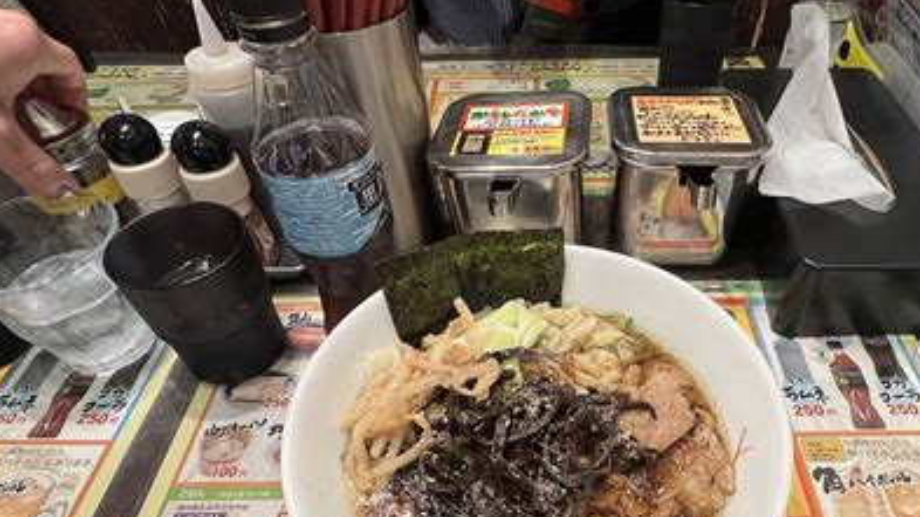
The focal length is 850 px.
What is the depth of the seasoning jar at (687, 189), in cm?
53.6
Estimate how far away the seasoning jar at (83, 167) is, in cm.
51.8
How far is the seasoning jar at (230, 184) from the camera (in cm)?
51.4
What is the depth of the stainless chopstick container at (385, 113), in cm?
52.4
